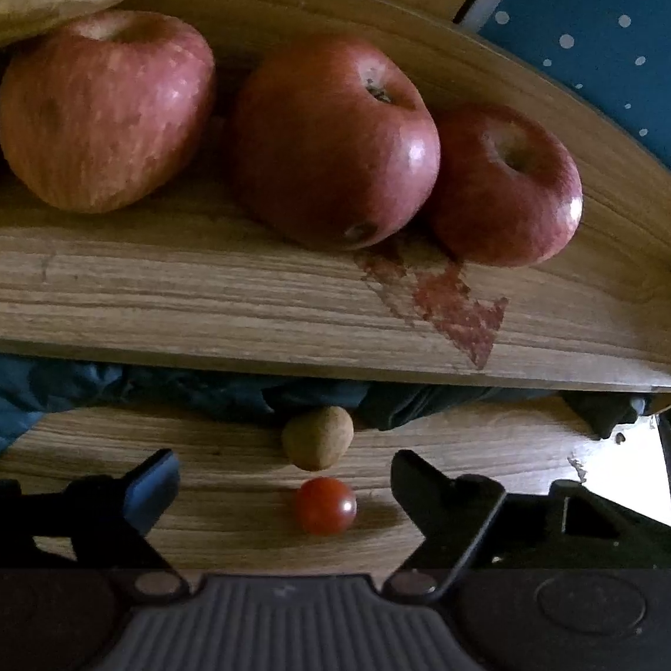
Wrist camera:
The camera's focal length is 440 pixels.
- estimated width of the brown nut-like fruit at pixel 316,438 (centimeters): 2.9
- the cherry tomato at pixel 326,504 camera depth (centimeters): 16.0
